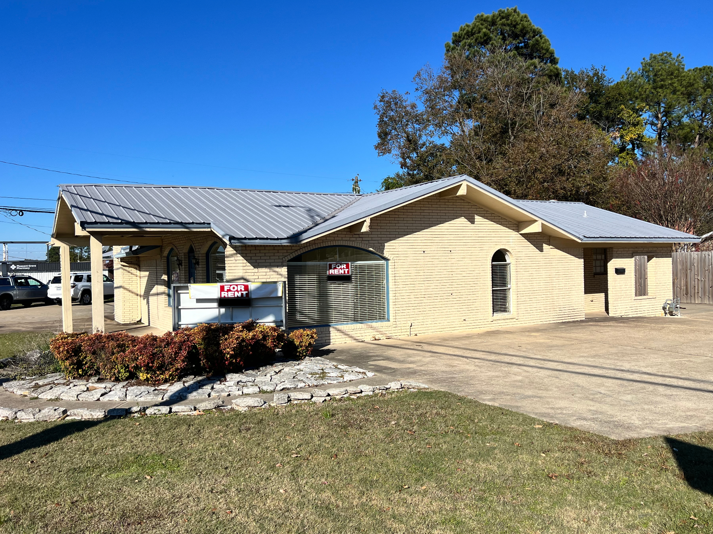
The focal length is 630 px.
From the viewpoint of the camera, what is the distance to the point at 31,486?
217 inches

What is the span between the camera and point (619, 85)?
48687 mm

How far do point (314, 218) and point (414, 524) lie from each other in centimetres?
1178

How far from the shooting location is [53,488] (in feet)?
17.9

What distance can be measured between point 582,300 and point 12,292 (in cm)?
2821

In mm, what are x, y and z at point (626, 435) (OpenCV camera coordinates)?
(2879, 1797, 6640)

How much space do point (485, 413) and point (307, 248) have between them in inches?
305

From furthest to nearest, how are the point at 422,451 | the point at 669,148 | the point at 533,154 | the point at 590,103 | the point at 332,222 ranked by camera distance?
1. the point at 590,103
2. the point at 669,148
3. the point at 533,154
4. the point at 332,222
5. the point at 422,451

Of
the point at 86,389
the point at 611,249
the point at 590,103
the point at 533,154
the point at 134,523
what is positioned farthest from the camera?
the point at 590,103

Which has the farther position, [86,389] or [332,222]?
[332,222]

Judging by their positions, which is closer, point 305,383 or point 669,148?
point 305,383

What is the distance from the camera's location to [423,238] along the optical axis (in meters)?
16.2

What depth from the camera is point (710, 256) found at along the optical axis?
2567 cm

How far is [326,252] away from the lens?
1489 cm

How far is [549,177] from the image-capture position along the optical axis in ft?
99.0

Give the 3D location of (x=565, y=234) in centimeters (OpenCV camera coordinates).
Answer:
(589, -91, 1749)

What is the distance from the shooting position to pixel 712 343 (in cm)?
1371

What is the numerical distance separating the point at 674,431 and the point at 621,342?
7.67 meters

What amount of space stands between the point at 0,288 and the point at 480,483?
108 feet

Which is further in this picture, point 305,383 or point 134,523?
point 305,383

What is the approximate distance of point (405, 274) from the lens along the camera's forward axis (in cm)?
1593

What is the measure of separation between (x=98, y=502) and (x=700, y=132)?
183 ft

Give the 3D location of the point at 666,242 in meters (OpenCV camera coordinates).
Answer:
(10.18, -0.81, 20.38)
